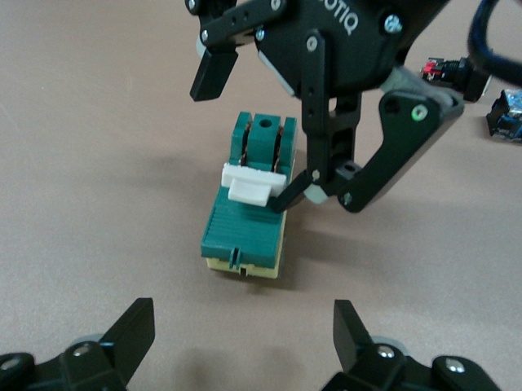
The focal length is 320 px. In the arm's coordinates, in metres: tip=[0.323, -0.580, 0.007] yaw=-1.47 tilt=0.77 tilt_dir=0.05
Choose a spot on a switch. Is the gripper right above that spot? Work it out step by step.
Switch: at (245, 229)
Going straight down, the gripper lands at: (244, 326)
Offset right in the image ≈ 0.000 m
Offset up in the image ≈ 0.044 m
Image right, in the arm's axes = (cos(yaw), sin(yaw)) = (cos(-1.47), sin(-1.47)) = (0.101, -0.995)
Image up, in the arm's axes = (-sin(yaw), cos(yaw)) = (0.995, 0.101)
Move = offset right × image right + offset up × image up = 0.000 × (0.101, -0.995) + 0.044 × (0.995, 0.101) = (0.044, 0.004) m
Goal = tip + move = (0.323, -0.580) + (0.044, 0.004) = (0.367, -0.576) m
Distance to move = √(0.044² + 0.004²) = 0.044 m
Lined up (within 0.02 m)? 0.044 ≥ 0.02, so no
